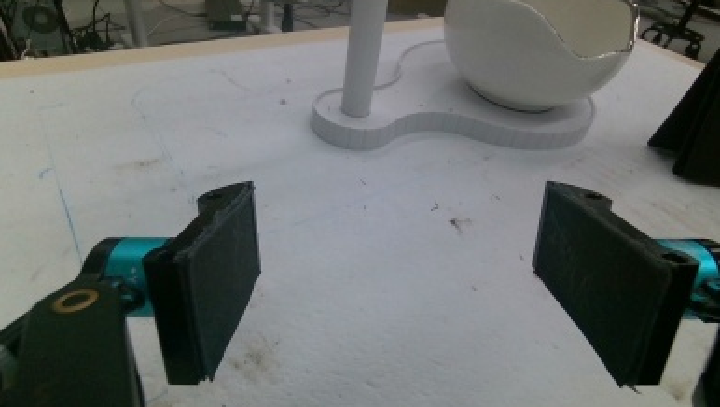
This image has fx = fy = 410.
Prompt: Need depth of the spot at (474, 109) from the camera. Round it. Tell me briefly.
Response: Somewhere near 30 cm.

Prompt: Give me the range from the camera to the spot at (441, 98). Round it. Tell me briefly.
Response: Depth: 31 cm.

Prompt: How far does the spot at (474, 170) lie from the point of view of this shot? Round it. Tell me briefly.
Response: About 27 cm from the camera.

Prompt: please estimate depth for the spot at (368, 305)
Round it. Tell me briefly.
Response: It's about 18 cm away.

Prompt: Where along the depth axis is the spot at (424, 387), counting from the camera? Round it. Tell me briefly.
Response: It's roughly 15 cm from the lens.

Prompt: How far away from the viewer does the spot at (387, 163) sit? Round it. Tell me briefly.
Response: 26 cm.

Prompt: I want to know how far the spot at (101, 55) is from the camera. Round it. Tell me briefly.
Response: Close to 32 cm.

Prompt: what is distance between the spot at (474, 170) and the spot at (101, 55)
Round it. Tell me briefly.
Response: About 30 cm apart.

